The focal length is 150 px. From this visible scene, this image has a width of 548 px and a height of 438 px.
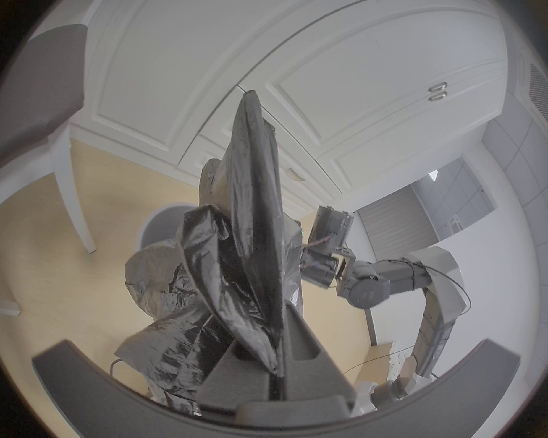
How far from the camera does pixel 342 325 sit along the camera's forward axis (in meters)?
1.141

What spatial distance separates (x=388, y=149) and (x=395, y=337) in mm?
2265

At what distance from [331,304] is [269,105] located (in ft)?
4.552

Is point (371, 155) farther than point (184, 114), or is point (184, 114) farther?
point (371, 155)

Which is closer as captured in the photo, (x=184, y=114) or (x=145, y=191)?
(x=184, y=114)

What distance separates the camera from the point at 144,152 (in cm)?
41.6

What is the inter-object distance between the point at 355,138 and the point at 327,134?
0.415 feet

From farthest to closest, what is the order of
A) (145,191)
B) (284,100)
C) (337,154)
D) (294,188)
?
(294,188), (337,154), (145,191), (284,100)

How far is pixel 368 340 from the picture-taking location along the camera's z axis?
1.485m

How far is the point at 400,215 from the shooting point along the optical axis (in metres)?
4.351

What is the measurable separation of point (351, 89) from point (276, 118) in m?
0.247

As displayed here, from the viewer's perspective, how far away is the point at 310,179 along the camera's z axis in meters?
0.683

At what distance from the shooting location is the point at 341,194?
0.843 m

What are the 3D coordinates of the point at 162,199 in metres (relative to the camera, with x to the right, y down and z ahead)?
(-0.418, -0.075, 0.495)

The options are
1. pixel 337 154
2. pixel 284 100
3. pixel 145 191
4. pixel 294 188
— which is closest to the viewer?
pixel 284 100

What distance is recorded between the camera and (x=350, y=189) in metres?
0.811

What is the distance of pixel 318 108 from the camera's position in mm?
399

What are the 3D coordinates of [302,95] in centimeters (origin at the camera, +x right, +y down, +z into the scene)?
(7.8, -35.2, 36.0)

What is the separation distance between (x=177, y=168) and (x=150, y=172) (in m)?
0.116

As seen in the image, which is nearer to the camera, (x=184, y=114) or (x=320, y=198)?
(x=184, y=114)

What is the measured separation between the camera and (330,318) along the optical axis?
103.7 cm

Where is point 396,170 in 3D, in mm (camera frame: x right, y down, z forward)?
(692, -276, 700)

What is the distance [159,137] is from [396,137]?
904 millimetres
